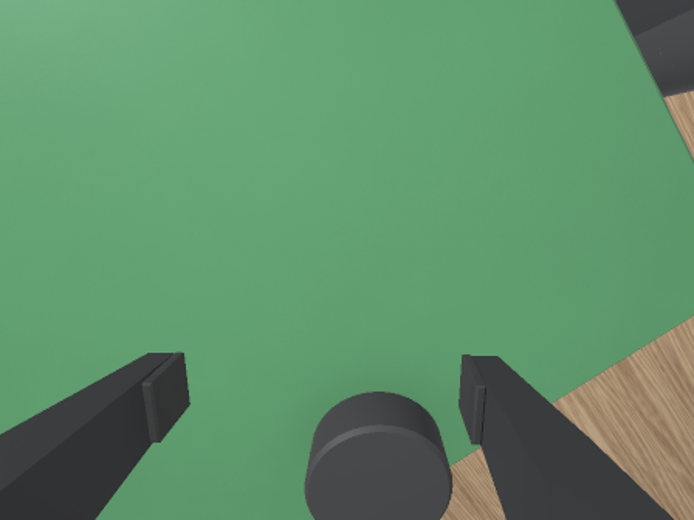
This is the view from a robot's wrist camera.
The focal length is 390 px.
**Question:** how much to nudge the hand left or right for the cylinder at x=377, y=471
[mm]
**Answer:** Right by 13 mm.

**Question:** Is pixel x=209, y=347 on the gripper's right or left side?
A. left B. right
**Answer:** A

**Question:** Find the gripper displacement, left-right and up-down in the camera view, that aligns it with pixel x=202, y=511.
A. left by 55 mm, up by 78 mm B. right by 55 mm, up by 78 mm C. right by 55 mm, down by 78 mm D. left by 55 mm, down by 78 mm
**Answer:** D

**Question:** What is the projected distance from the fingertips to the cylinder at x=377, y=471 along the approach direction? [mm]
**Answer:** 18 mm.

**Question:** I need the approach-axis distance from the fingertips to pixel x=202, y=511.
A. 37 mm B. 19 mm
**Answer:** A

**Question:** The cylinder at x=377, y=471 - up or down from the tool axis in the wrist image?
A. down B. up
**Answer:** A

**Question:** Along the approach direction, how far is pixel x=209, y=347 past the fingertips?
A. 37 mm B. 26 mm C. 52 mm
**Answer:** A

